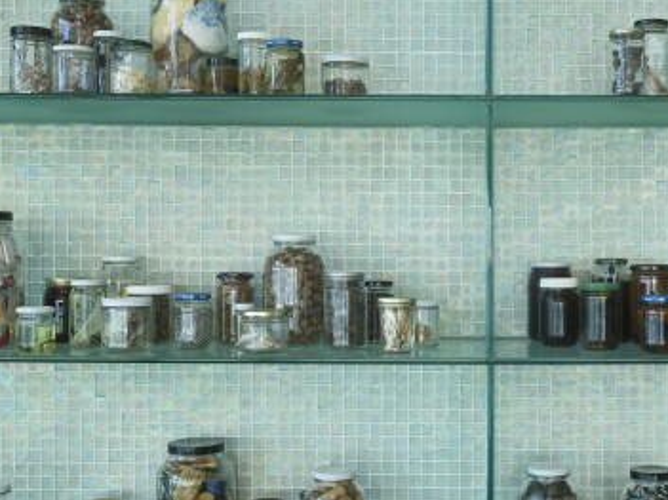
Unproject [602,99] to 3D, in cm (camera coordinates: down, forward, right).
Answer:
(-24, 167, 43)

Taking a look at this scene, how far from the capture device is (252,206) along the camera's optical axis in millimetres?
2069

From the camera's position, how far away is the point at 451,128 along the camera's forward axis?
2.02 meters

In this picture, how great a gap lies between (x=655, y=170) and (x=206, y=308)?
2.86ft

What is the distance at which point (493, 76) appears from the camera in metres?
1.81

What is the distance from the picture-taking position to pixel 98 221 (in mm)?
2100

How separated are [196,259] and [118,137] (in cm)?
27

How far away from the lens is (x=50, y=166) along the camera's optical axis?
83.1 inches

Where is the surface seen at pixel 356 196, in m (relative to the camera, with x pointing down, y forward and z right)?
(-0.10, 2.04, 0.05)

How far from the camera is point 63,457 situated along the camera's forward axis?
2.10m

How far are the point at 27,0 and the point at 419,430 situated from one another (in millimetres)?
1103

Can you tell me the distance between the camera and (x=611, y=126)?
1.95 m

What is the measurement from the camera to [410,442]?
2.03m

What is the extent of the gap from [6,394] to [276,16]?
89cm

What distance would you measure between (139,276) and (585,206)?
0.85 metres

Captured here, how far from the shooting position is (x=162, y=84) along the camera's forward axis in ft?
6.29

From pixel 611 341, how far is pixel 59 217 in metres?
1.06

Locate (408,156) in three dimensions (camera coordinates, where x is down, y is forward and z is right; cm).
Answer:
(-18, 204, 14)
